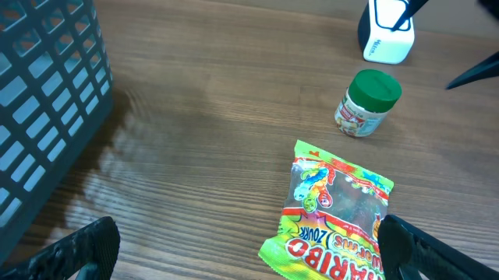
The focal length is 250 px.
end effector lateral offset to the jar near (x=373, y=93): right by 6 inches
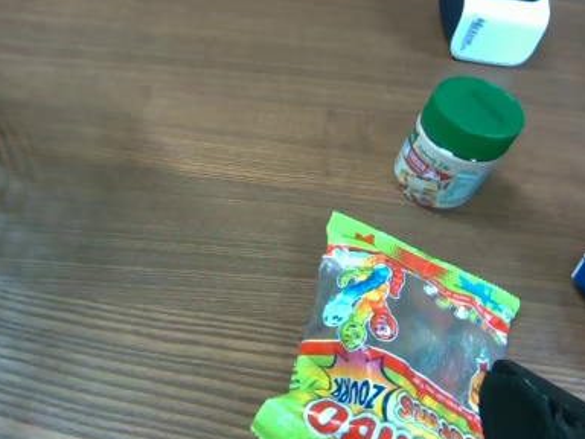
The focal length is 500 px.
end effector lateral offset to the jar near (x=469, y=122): right by 7 inches
